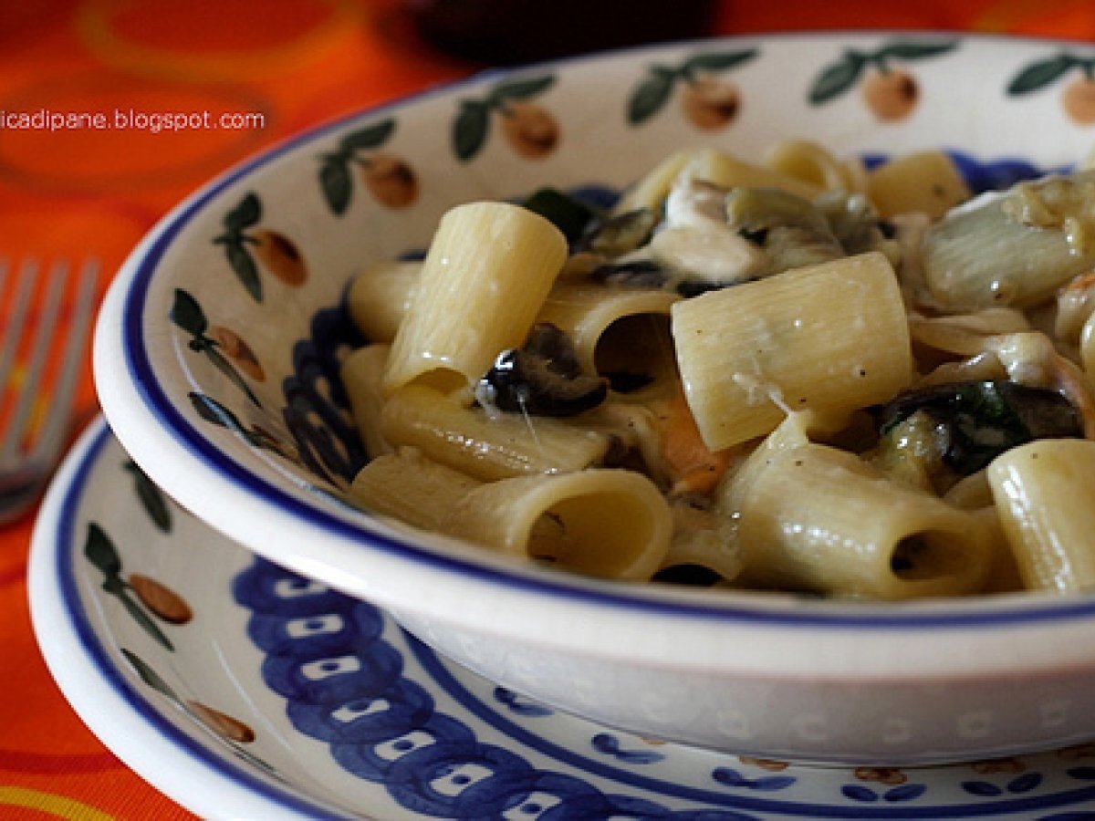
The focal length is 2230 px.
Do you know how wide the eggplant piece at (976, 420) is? Approximately 1.3 centimeters.
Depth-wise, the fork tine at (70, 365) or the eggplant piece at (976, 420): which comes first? Looks like the eggplant piece.
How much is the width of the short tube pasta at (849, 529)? I'd say 1.9 centimeters.
